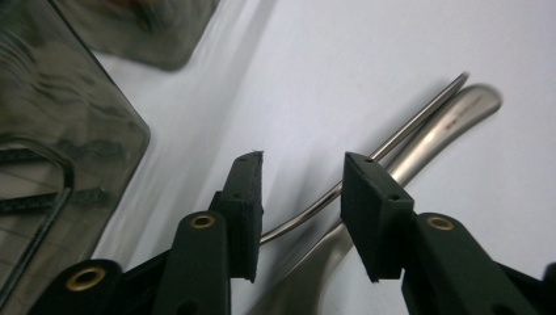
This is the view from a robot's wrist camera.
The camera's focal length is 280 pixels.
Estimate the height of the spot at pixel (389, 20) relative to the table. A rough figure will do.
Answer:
~0 cm.
